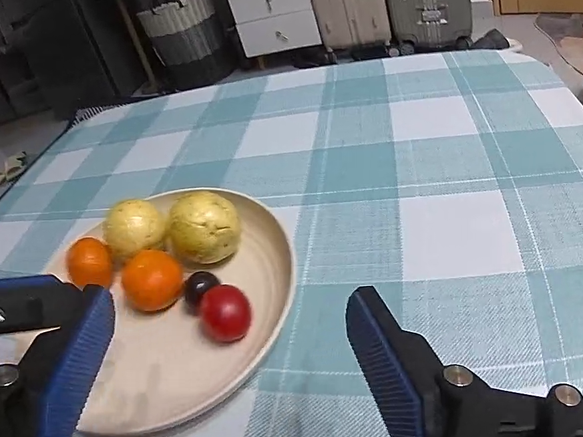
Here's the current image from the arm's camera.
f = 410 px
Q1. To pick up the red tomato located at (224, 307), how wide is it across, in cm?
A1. 2.8 cm

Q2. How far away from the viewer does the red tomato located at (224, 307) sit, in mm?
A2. 214 mm

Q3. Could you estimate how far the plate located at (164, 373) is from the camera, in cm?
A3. 21.8 cm

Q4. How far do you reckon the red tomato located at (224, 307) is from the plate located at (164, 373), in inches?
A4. 2.2 in

